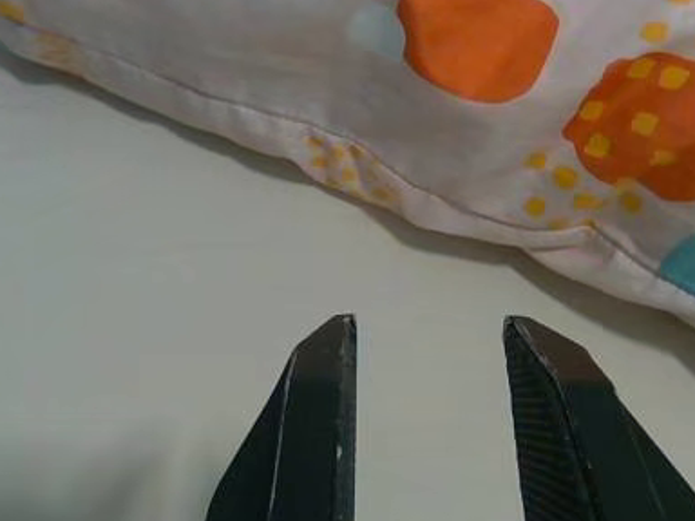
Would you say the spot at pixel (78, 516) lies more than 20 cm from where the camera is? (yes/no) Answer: Yes.
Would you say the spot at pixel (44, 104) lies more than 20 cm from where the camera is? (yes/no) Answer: Yes.
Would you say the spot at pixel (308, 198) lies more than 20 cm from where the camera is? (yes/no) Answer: Yes.
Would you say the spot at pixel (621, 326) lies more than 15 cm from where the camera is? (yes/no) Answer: Yes.
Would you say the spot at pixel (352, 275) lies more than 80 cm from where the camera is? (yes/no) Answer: No.
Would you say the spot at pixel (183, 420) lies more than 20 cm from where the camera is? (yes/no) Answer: Yes.
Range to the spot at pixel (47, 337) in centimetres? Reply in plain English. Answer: The spot at pixel (47, 337) sits about 30.8 cm away.
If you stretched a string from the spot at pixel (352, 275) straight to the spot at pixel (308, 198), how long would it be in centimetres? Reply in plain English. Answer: 4.4 cm
